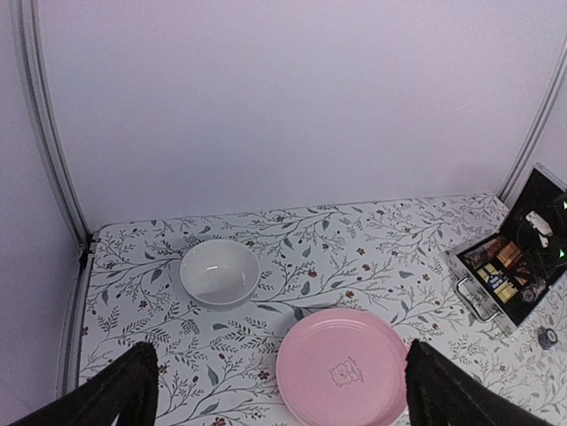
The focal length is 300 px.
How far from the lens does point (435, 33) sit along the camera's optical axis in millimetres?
443

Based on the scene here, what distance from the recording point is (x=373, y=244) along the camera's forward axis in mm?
585

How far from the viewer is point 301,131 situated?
0.52 meters

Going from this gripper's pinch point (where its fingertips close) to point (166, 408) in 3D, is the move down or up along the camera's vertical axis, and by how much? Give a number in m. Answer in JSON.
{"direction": "down", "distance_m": 0.202}

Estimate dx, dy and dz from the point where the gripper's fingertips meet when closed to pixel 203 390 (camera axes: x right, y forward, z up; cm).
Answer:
(-10.2, 24.5, -18.5)

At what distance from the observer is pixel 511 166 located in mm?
768

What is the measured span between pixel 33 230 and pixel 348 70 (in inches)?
22.36

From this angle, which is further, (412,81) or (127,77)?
(412,81)

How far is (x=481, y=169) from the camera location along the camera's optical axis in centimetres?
73.0

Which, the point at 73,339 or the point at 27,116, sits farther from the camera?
the point at 73,339

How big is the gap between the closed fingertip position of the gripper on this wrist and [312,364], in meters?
0.33

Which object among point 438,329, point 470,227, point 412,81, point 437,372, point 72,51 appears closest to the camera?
point 437,372

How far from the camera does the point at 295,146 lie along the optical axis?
54.0 centimetres

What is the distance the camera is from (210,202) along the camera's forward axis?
57.3cm

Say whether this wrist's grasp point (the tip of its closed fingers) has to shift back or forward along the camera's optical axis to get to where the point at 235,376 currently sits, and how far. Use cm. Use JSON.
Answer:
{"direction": "forward", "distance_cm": 26.6}

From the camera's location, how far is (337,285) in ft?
1.64

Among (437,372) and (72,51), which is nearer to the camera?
(437,372)

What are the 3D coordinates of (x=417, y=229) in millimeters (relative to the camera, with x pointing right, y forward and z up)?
(311, 639, -46)

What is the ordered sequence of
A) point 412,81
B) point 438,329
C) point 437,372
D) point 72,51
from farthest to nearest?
point 412,81, point 438,329, point 72,51, point 437,372

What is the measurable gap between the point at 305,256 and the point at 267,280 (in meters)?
0.09

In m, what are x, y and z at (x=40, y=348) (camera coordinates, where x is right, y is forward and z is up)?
(-0.352, 0.312, -0.203)

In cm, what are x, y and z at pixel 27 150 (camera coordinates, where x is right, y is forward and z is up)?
(-38.0, 33.7, 8.8)

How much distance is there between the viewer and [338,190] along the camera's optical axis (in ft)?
2.10

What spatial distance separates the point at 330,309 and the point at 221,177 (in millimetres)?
299

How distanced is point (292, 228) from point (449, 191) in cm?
48.1

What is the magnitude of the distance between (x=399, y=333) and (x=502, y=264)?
0.32 m

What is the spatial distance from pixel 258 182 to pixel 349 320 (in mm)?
301
